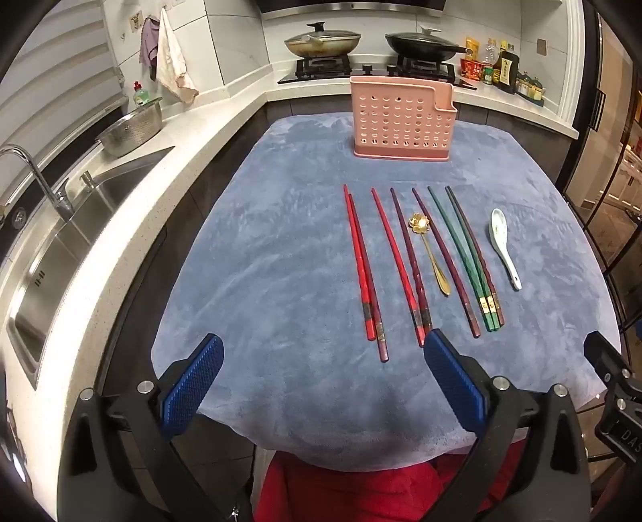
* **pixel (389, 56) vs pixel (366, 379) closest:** Pixel (366, 379).
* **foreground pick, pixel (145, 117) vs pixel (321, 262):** Pixel (321, 262).
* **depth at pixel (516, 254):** 26 centimeters.
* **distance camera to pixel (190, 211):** 42 centimeters.
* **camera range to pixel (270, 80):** 80 centimeters.
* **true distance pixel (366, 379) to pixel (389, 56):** 138 centimeters.
